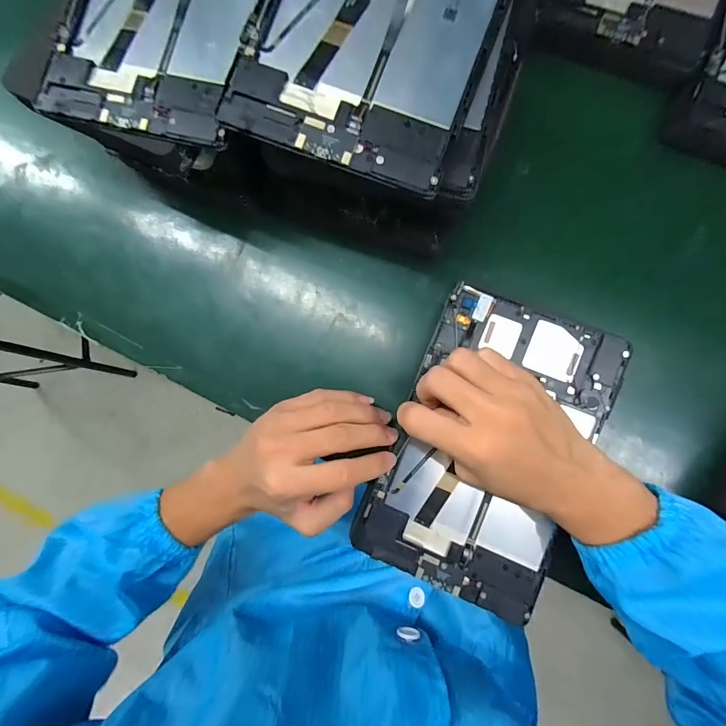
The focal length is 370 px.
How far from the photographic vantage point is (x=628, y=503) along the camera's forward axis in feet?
0.81

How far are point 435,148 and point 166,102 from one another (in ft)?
0.62

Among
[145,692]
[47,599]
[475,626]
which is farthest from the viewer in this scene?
[475,626]

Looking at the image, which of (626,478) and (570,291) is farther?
(570,291)

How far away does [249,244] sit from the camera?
358 millimetres

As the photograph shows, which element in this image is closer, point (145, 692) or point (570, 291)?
point (145, 692)

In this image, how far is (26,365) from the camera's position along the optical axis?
1.10 metres

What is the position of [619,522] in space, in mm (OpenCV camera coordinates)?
(171, 106, 244)

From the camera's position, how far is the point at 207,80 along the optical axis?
0.25 m

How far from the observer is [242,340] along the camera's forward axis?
0.35 meters

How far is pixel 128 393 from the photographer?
1.07 metres

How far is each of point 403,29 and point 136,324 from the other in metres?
0.34

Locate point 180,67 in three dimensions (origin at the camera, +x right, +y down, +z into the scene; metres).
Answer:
(-0.128, -0.207, 0.256)

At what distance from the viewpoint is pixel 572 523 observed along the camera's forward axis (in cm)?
25.1

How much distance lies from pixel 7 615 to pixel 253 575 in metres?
0.21

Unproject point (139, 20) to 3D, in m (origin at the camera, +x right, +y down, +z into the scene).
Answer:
(-0.161, -0.247, 0.263)

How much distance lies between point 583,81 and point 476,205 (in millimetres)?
146

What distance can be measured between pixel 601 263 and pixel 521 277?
76mm

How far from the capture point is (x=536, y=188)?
1.128 feet

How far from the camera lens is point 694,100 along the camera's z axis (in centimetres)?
31.6

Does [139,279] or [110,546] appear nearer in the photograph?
[110,546]

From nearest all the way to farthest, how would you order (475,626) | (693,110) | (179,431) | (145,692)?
(145,692) < (693,110) < (475,626) < (179,431)

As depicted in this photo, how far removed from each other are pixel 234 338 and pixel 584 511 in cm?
32.1
